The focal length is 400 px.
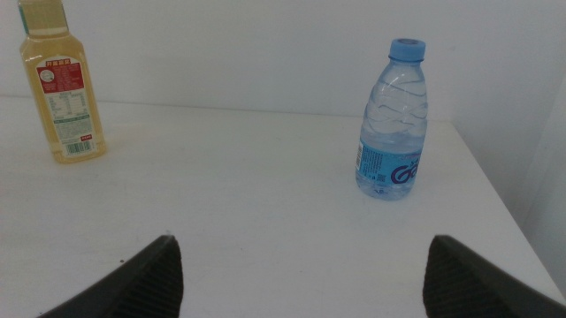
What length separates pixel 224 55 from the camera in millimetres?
599

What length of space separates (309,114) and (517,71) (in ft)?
1.003

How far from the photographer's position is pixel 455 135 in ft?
1.937

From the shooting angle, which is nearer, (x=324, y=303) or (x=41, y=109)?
(x=324, y=303)

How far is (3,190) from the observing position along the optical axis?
419mm

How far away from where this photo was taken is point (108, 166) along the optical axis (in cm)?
47.4

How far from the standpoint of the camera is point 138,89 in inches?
25.18

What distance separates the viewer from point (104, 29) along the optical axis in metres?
0.591

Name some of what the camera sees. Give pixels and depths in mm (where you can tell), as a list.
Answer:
- water bottle (394, 119)
- yellow bottle (61, 93): 434 mm

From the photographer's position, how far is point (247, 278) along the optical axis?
1.084ft

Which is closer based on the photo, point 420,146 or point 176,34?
point 420,146

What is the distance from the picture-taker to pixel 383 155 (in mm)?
401

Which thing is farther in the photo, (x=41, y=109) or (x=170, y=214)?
(x=41, y=109)

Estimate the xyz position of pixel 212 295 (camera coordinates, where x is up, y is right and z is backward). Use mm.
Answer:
(-107, -55, -313)

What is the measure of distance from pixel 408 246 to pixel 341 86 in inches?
12.16

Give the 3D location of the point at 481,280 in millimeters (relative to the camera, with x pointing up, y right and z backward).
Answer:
(-27, 44, -89)

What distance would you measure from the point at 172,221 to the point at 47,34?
0.761 feet

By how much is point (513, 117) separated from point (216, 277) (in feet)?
1.715
